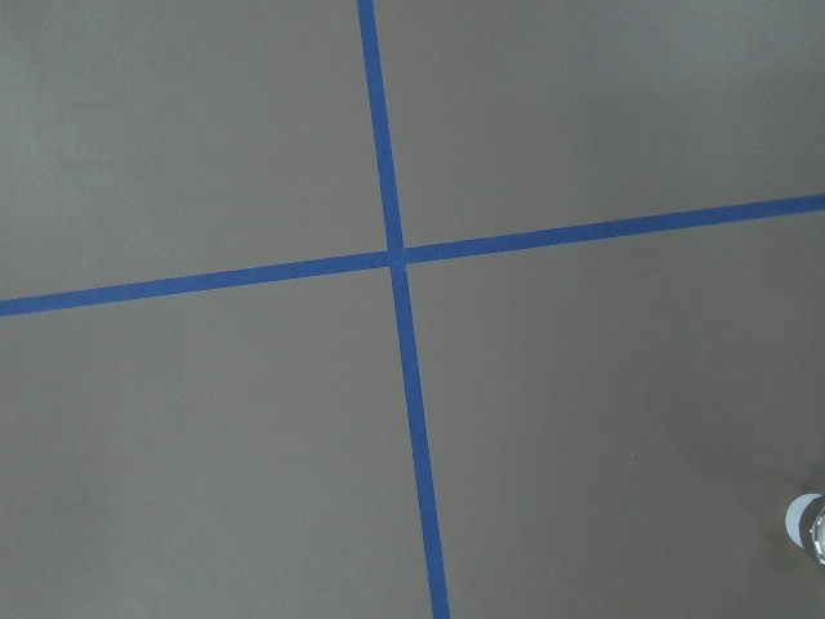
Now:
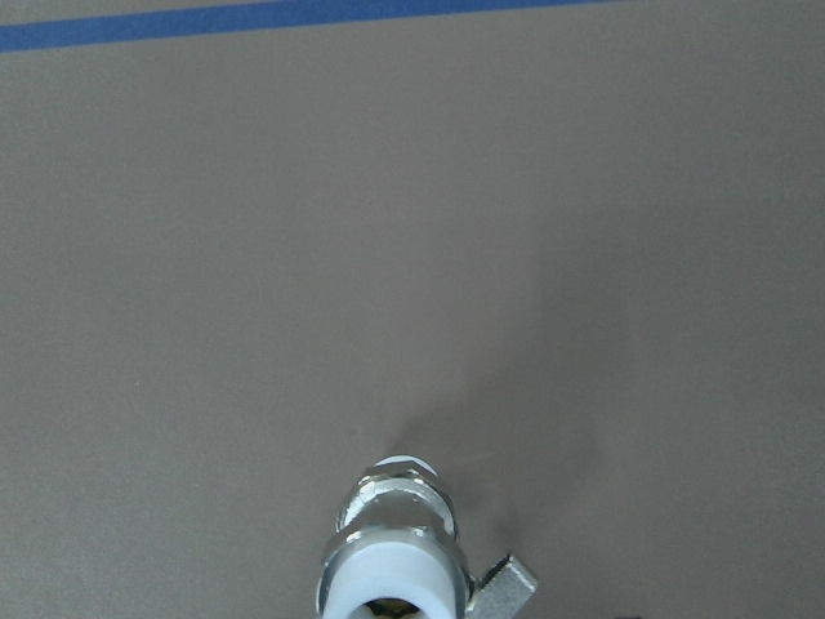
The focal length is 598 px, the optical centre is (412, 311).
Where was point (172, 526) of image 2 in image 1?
[651, 552]
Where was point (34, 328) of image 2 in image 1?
[551, 421]
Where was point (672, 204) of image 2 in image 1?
out of view
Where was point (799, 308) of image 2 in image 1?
out of view
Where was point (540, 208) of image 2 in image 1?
out of view
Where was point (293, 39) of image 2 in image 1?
[708, 230]
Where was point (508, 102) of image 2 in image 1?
out of view
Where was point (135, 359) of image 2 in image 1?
[620, 437]
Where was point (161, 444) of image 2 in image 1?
[641, 494]
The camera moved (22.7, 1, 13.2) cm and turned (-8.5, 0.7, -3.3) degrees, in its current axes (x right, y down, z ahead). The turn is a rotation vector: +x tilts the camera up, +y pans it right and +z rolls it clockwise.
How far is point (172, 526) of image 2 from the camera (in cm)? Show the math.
Same point in image 1: (651, 552)
Lens distortion: small
Without the rotation = (651, 552) rotated by (8.5, -0.7, 3.3) degrees = (620, 465)
Shift in x = 620 - 172 = 448 px
Pixels from centre = 620 - 412 = 208 px
Depth = (focal length * move right - pixels from centre * move ahead) / shift = (598 * 22.7 - 208 * 13.2) / 448 = (13574.6 - 2745.6) / 448 = 10829 / 448 = 24.2 cm
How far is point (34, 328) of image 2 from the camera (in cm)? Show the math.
Same point in image 1: (551, 421)
Lens distortion: small
Without the rotation = (551, 421) rotated by (8.5, -0.7, 3.3) degrees = (537, 338)
Shift in x = 537 - 34 = 503 px
Pixels from centre = 537 - 412 = 125 px
Depth = (focal length * move right - pixels from centre * move ahead) / shift = (598 * 22.7 - 125 * 13.2) / 503 = (13574.6 - 1650) / 503 = 11924.6 / 503 = 23.7 cm
